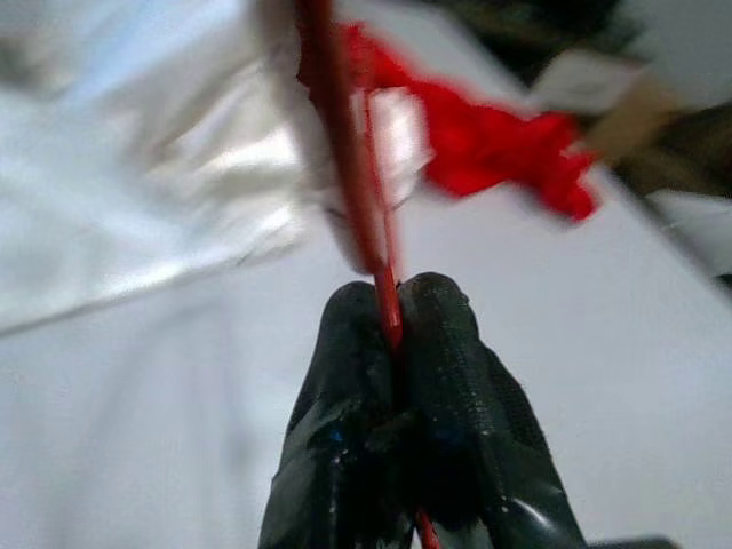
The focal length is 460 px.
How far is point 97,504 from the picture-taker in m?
0.169

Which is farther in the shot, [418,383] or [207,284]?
[207,284]

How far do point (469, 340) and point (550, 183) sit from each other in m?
0.462

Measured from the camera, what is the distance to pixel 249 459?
8.01 inches

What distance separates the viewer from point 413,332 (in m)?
0.075

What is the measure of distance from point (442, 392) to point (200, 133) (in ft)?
1.055

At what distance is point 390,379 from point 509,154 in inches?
17.81

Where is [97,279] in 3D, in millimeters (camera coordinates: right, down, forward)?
(-134, 4, 228)

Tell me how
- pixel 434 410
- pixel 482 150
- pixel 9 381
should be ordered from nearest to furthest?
pixel 434 410, pixel 9 381, pixel 482 150

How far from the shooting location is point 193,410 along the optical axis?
0.207m

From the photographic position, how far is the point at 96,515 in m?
0.167

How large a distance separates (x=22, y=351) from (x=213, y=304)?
8.5 centimetres

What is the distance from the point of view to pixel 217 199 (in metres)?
0.305

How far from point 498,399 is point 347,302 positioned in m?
0.031

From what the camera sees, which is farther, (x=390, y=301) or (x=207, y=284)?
(x=207, y=284)

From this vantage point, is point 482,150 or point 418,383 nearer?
point 418,383

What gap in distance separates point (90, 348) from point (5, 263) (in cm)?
5.9

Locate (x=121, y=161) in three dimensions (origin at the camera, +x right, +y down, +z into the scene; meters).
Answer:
(-0.156, -0.070, 0.292)

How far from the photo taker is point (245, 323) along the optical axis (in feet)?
0.819

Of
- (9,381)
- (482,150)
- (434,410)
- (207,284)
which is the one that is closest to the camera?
(434,410)

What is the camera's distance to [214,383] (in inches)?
8.64

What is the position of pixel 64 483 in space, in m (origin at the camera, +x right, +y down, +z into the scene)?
(-0.111, 0.077, 0.169)

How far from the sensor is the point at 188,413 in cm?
20.4
